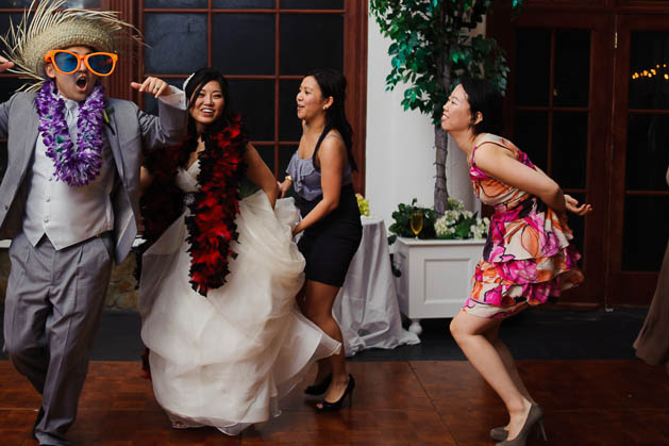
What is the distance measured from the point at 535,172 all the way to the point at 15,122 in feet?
6.23

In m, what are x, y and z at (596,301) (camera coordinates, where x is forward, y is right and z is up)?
(6.38, 1.86, -0.56)

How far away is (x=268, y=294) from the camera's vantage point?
3510 mm

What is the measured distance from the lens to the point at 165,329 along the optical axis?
354cm

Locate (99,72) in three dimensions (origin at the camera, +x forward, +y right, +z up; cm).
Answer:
(323, -85, 54)

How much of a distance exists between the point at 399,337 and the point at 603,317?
168cm

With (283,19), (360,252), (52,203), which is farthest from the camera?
(283,19)

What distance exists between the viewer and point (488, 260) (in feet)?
11.1

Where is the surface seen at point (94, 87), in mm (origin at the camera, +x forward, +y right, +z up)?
(3326, -897, 504)

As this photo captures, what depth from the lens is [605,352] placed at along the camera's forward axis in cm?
514

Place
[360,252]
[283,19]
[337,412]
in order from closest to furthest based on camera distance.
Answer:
1. [337,412]
2. [360,252]
3. [283,19]

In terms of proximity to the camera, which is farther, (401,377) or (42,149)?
(401,377)

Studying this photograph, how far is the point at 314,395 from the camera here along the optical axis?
417 centimetres

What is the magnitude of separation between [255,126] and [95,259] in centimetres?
304

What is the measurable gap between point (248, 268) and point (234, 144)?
49 cm

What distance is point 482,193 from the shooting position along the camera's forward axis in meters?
3.39

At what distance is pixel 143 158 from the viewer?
3.39 m

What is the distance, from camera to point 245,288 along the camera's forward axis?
138 inches

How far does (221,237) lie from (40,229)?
67 centimetres

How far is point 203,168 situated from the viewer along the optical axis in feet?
11.4

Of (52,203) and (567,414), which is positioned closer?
(52,203)

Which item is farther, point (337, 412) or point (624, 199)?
point (624, 199)

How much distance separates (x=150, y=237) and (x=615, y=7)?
13.2 feet
